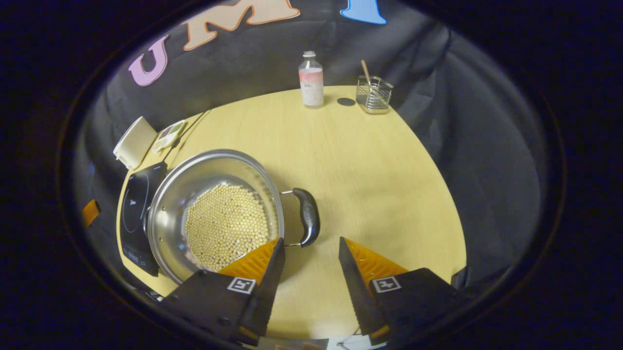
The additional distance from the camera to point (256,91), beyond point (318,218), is 28 cm.
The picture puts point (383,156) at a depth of 30 cm.
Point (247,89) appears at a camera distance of 44 cm.
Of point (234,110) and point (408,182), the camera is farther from point (234,110).
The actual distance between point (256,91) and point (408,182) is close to 58 cm.
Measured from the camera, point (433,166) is 28 cm away.
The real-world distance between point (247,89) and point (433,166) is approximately 63 cm.
